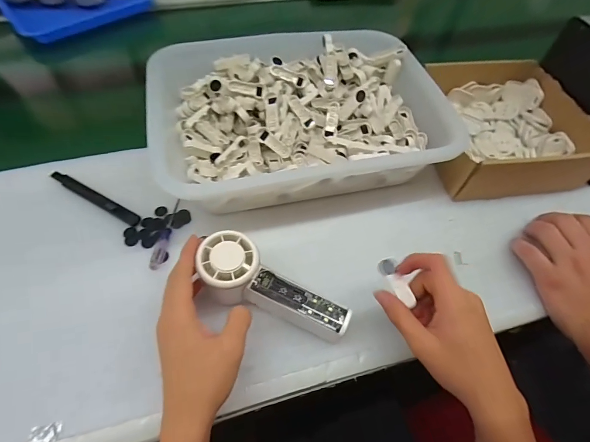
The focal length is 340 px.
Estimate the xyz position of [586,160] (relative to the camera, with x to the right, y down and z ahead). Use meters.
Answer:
(0.371, -0.078, 0.436)

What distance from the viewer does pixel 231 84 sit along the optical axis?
44.5cm

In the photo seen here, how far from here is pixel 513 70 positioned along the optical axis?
0.51 meters

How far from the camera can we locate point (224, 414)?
300 millimetres

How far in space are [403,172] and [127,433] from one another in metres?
0.38

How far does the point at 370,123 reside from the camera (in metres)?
0.45

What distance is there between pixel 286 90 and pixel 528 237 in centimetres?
34.0

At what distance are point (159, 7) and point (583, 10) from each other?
114.8cm

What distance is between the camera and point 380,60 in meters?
0.48

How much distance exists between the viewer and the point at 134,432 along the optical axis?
28.2 centimetres

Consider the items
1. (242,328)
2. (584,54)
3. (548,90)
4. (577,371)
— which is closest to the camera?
(242,328)

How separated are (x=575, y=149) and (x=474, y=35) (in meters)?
0.67

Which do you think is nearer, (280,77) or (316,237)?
(316,237)

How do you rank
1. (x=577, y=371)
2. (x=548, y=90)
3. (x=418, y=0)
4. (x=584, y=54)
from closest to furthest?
(x=577, y=371), (x=584, y=54), (x=548, y=90), (x=418, y=0)

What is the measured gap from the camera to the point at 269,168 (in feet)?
1.34

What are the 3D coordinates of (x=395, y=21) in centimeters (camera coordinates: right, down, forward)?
(25.4, -50.5, 86.5)

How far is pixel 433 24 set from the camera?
91.0 centimetres

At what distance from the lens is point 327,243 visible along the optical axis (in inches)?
16.22

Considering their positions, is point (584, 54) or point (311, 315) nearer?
point (311, 315)

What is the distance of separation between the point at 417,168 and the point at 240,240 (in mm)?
235

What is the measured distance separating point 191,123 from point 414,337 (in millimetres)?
344

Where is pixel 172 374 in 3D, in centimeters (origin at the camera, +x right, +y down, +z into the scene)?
(-9.6, 12.0, 26.7)

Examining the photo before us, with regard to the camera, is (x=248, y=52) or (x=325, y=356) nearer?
(x=325, y=356)
